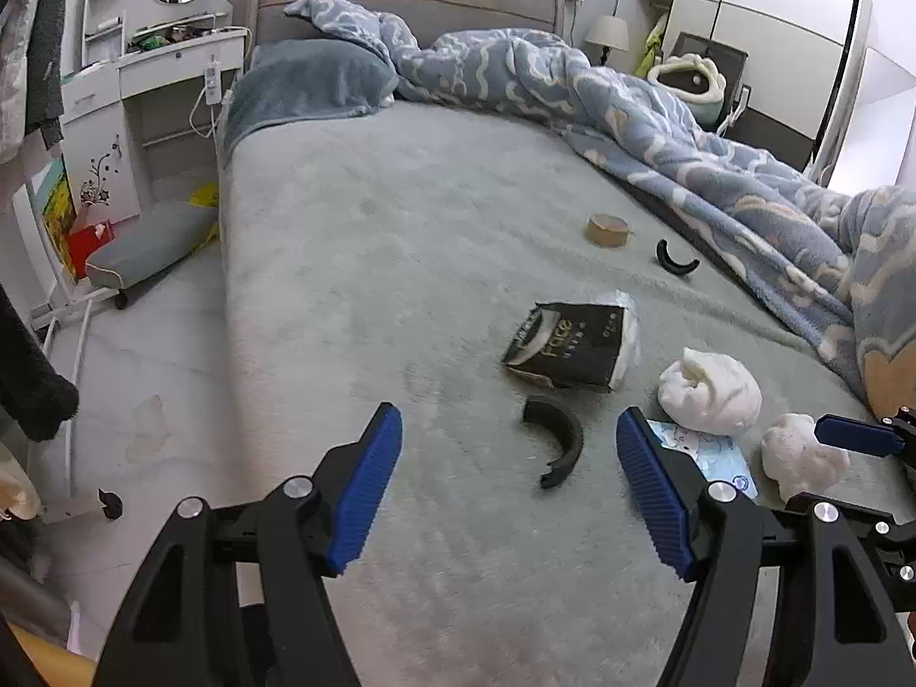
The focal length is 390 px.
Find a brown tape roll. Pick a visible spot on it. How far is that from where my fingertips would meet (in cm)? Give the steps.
Where the fingertips would meet: pixel (506, 411), depth ≈ 13.1 cm
Brown tape roll: pixel (609, 230), depth ≈ 40.6 cm
Forward = object depth - fingertip depth = 40.6 - 13.1 = 27.5 cm
Right of the fingertips ≈ 11.0 cm
Down from the fingertips ≈ -11.9 cm
Distance = √(forward² + right² + down²) = √(27.5² + 11.0² + (-11.9)²) = 31.9 cm
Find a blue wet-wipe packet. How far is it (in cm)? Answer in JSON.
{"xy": [721, 456], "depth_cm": 19.7}
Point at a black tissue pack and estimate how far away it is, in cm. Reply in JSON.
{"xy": [567, 344], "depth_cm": 23.2}
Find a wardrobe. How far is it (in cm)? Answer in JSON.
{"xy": [765, 33], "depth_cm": 134.0}
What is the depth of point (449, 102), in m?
0.887
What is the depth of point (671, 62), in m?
1.617
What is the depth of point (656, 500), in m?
0.082
